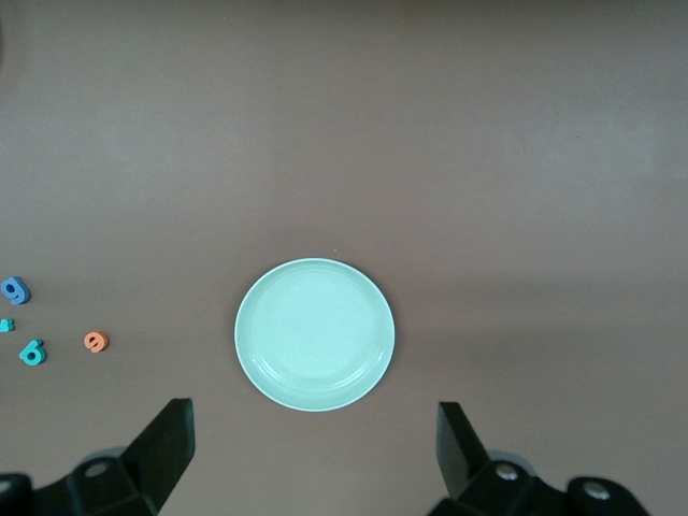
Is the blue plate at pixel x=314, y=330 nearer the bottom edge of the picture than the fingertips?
no
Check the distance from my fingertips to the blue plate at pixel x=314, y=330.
38 cm
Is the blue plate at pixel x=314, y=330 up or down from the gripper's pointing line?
down
